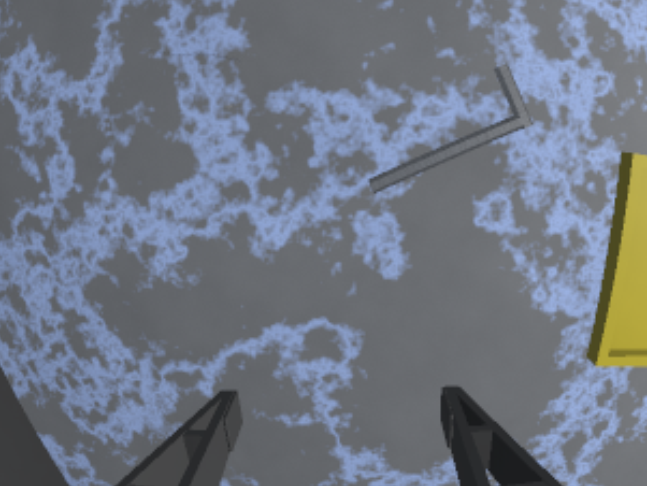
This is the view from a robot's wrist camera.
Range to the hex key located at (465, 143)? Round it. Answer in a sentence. The estimated depth of the hex key located at (465, 143) from the camera is 20 centimetres.
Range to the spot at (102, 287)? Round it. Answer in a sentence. The estimated depth of the spot at (102, 287) from the camera is 23 centimetres.
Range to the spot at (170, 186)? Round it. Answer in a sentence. The estimated depth of the spot at (170, 186) from the camera is 22 centimetres.
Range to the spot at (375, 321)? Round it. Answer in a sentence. The estimated depth of the spot at (375, 321) from the camera is 23 centimetres.
